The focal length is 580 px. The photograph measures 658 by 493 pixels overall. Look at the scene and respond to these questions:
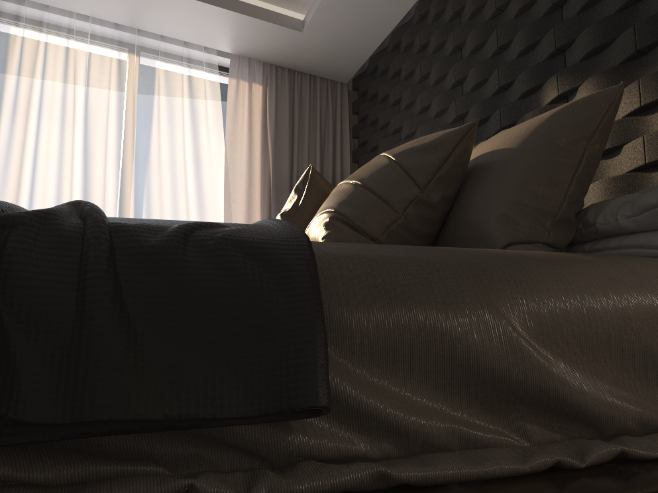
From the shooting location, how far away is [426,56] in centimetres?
350

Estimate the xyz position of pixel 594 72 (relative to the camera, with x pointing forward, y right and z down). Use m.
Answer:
(2.10, 1.00, -0.66)

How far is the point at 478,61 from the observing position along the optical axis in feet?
9.55

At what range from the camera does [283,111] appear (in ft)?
14.7

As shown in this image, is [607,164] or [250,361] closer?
[250,361]

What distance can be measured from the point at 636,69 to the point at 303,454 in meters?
1.85

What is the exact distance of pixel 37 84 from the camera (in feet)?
12.5

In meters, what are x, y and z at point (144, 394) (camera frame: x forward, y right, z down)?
(0.61, -0.18, 0.15)

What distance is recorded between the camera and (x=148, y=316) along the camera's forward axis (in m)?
0.66

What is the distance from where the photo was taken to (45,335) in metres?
0.62

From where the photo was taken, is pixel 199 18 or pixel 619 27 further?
pixel 199 18

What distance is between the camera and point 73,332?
62cm

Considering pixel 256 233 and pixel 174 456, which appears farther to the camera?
pixel 256 233

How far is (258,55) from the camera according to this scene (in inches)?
172

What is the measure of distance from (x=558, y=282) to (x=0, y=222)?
2.47 ft

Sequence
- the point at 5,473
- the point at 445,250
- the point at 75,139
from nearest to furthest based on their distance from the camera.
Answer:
the point at 5,473 → the point at 445,250 → the point at 75,139

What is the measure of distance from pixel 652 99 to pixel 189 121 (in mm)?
3171

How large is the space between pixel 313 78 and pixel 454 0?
176 cm

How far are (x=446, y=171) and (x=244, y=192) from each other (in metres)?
2.89

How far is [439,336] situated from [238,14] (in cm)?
351

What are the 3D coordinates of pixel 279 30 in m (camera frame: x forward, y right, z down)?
(4.00, -0.33, -1.46)

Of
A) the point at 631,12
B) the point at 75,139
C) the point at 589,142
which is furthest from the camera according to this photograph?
the point at 75,139

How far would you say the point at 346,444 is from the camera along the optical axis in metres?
0.70
